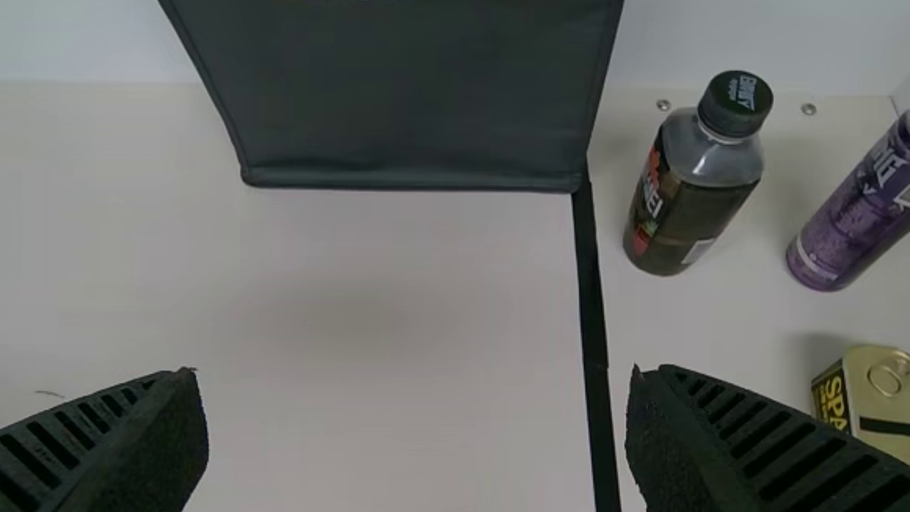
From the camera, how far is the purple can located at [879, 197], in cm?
40.9 cm
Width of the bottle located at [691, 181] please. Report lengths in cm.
7.3 cm
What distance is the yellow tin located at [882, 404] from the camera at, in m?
0.415 m
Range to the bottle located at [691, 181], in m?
0.402 m
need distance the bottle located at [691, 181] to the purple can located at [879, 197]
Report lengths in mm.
131 mm
